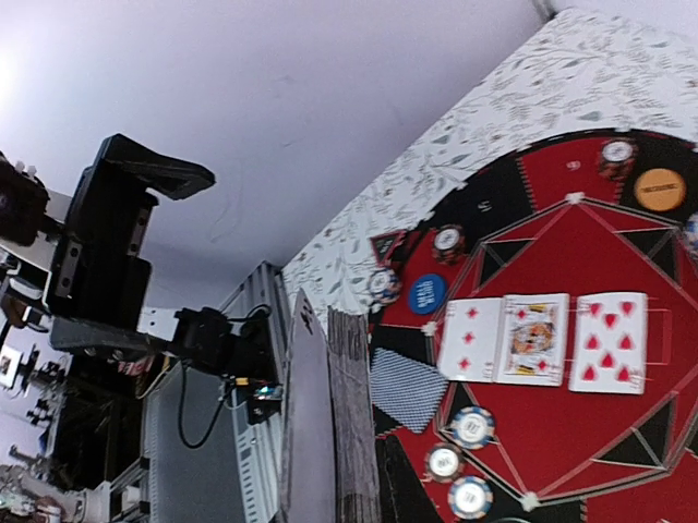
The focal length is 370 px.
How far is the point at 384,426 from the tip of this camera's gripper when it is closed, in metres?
0.300

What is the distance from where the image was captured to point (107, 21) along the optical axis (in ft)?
1.244

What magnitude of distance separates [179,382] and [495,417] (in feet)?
2.291

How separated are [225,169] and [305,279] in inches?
9.01

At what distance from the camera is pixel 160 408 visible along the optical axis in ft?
2.507

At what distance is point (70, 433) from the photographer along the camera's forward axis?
2.463 metres

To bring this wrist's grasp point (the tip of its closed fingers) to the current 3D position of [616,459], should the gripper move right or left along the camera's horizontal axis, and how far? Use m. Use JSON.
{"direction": "right", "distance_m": 0.199}

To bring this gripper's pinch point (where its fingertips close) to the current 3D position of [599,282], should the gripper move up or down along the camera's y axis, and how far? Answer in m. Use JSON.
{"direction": "up", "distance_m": 0.032}

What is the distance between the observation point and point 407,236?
478 mm

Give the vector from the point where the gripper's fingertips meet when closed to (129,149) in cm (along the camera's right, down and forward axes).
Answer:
(-13.4, -11.8, 9.5)

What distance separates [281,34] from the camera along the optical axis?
47.3 cm

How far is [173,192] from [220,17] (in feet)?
1.226

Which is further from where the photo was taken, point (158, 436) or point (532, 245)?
point (158, 436)

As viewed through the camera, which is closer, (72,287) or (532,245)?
(72,287)

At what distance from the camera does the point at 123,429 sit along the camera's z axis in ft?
9.416

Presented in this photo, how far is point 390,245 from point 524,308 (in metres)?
0.204

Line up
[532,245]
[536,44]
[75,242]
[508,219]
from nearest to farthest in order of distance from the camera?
[75,242] < [532,245] < [508,219] < [536,44]

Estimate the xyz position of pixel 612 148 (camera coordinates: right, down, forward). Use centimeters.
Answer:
(26.5, -11.2, 30.1)

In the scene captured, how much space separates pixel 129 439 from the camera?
111.56 inches

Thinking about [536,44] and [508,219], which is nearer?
[508,219]

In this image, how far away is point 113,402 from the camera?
297.5 centimetres

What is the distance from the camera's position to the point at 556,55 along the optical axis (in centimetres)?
43.3

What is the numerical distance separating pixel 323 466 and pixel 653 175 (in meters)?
0.382

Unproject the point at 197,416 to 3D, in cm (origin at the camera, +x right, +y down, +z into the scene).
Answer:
(-29.2, 30.1, 62.7)

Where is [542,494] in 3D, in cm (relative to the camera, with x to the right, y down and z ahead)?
(15.2, 18.7, 22.8)

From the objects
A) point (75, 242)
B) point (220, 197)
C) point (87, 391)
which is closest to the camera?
point (75, 242)

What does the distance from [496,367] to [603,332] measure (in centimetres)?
10.2
